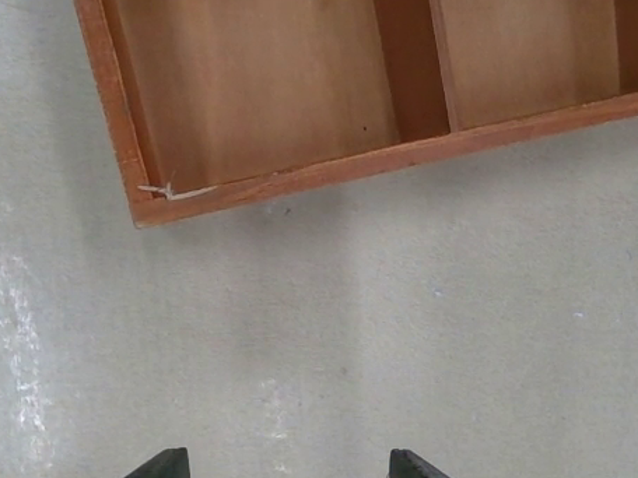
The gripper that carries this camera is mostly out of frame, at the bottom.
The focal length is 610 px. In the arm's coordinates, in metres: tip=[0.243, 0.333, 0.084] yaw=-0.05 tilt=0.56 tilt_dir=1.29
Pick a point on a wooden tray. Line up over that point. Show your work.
Wooden tray: at (297, 78)
Spot straight below the gripper: (258, 372)
Offset right in the picture ≈ 0.013 m
Offset up in the picture ≈ 0.101 m
Picture right, in the arm's axes = (cos(yaw), sin(yaw)) = (cos(-0.05), sin(-0.05)) = (0.999, -0.050)
Picture up, in the arm's axes = (-sin(yaw), cos(yaw)) = (0.050, 0.999)
Move = offset right · picture right + offset up · picture up = 0.013 · (0.999, -0.050) + 0.101 · (0.050, 0.999) = (0.018, 0.100) m
New position = tip + move = (0.243, 0.333) + (0.018, 0.100) = (0.261, 0.433) m
Length of the move = √(0.018² + 0.100²) = 0.102 m
Lined up before the move (within 0.02 m)? 0.102 ≥ 0.02, so no
